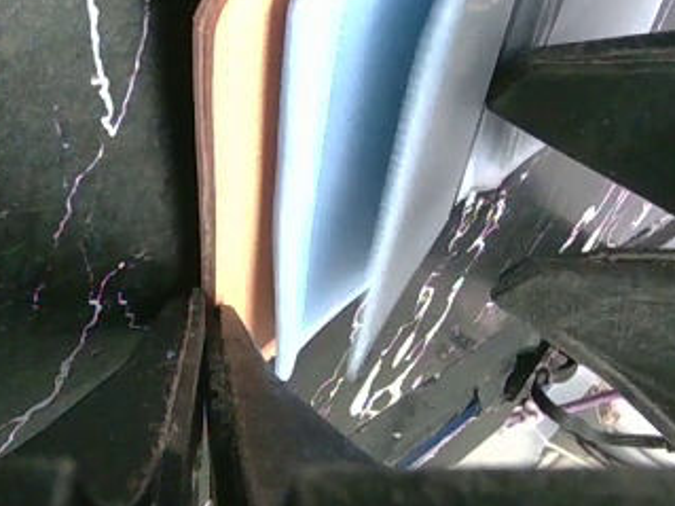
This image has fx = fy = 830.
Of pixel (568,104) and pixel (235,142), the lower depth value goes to pixel (235,142).
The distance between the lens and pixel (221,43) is 100 mm.
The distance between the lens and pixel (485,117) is 189 mm.
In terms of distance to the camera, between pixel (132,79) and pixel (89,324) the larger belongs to pixel (89,324).
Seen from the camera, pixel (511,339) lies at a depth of 410 mm.
